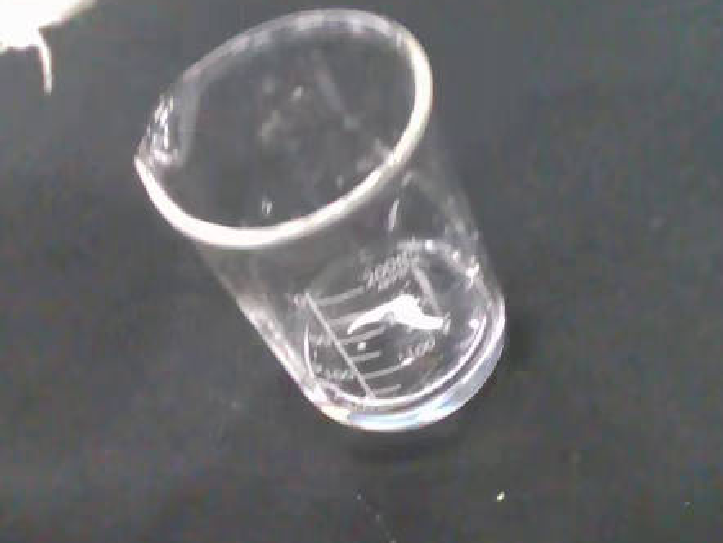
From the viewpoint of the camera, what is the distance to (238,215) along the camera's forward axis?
10.00 inches

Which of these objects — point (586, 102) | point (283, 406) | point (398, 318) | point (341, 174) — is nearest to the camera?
point (398, 318)

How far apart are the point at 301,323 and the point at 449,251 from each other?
39mm

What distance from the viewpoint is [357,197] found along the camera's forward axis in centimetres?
20.2

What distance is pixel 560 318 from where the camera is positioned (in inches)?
11.09

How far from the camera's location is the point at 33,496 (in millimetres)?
301

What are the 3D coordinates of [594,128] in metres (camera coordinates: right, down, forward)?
(0.072, -0.044, 0.318)

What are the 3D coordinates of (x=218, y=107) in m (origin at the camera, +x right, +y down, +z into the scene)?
(-0.035, -0.041, 0.248)

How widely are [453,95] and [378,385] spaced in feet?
0.42

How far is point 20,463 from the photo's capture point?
310 mm

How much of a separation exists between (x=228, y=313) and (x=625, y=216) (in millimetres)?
125

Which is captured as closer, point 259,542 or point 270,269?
point 270,269

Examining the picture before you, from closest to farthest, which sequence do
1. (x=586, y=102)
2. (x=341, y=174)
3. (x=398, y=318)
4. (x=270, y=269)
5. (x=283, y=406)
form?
1. (x=270, y=269)
2. (x=398, y=318)
3. (x=341, y=174)
4. (x=283, y=406)
5. (x=586, y=102)

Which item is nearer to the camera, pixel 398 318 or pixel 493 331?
pixel 398 318

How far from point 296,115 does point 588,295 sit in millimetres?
97

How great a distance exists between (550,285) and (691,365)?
4.6 cm

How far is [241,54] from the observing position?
243mm

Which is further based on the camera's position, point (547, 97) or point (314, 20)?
point (547, 97)

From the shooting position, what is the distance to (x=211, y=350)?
31.3 cm

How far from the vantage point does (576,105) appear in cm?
32.6

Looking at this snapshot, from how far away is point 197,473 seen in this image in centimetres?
28.7

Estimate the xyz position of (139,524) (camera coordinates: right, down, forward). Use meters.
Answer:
(-0.064, 0.073, 0.283)

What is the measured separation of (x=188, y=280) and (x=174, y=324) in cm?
1.8
